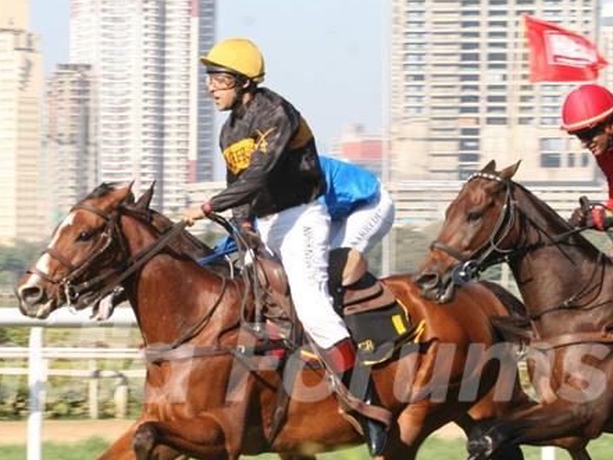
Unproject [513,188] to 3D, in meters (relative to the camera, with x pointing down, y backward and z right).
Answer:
(-0.17, -12.23, 0.84)

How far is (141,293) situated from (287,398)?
2.34 feet

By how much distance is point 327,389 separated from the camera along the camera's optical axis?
12.1 metres

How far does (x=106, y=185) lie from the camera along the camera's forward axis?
12086 mm

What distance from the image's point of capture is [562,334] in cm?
1207

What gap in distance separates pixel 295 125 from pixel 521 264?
1.09m

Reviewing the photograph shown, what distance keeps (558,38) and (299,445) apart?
25596 millimetres

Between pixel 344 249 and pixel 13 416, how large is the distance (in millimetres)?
13551

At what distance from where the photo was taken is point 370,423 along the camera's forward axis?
40.0ft

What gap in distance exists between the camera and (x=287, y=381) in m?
11.9

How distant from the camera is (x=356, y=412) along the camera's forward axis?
12.1 m

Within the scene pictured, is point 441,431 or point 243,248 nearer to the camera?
point 243,248

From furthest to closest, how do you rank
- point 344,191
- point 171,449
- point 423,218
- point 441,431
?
point 423,218, point 441,431, point 344,191, point 171,449

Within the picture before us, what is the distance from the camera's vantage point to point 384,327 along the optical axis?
1253cm

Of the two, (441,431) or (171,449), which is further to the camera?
(441,431)

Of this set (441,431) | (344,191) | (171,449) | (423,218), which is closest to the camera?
(171,449)

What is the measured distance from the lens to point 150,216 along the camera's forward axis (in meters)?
12.2

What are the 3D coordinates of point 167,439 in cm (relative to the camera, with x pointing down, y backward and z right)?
(77, -1093, -51)

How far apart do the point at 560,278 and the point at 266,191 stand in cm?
127

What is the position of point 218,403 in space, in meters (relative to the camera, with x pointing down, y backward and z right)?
(0.67, -11.52, -0.34)

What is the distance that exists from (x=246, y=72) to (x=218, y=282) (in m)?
0.86

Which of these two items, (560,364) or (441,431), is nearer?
(560,364)

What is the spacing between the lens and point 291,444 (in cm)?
1203
